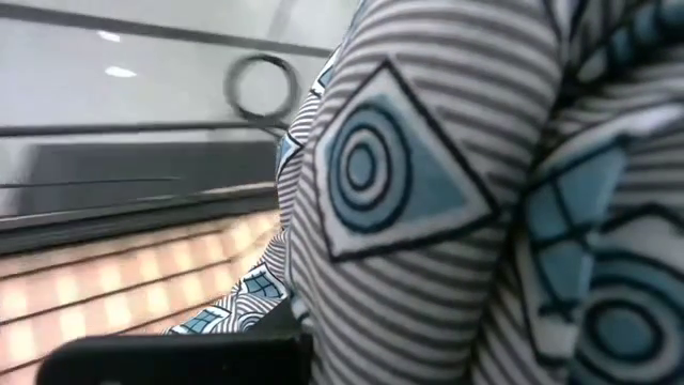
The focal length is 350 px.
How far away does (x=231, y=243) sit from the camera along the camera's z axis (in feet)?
0.976

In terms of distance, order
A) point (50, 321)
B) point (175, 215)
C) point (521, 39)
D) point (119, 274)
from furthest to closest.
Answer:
point (175, 215) → point (119, 274) → point (50, 321) → point (521, 39)

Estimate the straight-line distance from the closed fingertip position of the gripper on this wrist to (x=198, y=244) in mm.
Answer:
219

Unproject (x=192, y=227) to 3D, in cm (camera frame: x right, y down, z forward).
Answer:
(-12.7, 2.6, 28.8)

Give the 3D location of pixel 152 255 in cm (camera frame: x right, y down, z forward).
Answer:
(-14.8, 4.5, 26.5)

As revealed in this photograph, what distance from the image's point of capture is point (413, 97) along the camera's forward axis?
0.173ft

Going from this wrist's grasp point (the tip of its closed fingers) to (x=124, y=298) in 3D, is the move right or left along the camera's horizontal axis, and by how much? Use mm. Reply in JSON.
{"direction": "left", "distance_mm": 167}

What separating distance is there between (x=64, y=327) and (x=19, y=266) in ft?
0.166

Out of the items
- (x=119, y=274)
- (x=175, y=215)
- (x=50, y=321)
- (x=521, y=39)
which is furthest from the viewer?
(x=175, y=215)

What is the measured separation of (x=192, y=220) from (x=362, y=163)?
26.8 cm

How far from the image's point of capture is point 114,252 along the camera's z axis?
0.253 metres

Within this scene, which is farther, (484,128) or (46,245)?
(46,245)

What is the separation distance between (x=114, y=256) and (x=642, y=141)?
11.78 inches

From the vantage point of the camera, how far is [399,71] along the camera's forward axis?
0.054 m

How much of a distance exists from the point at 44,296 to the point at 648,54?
0.308m

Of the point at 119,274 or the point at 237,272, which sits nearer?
the point at 119,274

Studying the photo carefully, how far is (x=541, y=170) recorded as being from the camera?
5.2cm

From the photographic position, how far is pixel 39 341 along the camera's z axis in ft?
0.696

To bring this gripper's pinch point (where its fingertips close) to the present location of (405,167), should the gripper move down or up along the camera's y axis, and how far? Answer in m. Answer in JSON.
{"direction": "up", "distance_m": 0.024}

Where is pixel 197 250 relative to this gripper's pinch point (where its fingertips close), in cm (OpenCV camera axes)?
(-13.1, 2.6, 17.2)

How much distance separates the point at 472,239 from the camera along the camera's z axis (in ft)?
0.174

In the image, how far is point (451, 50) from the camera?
0.051m

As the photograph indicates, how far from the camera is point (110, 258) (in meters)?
0.251

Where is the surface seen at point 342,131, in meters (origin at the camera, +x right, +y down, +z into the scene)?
(0.000, -0.011, 0.061)

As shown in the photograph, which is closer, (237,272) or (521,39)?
(521,39)
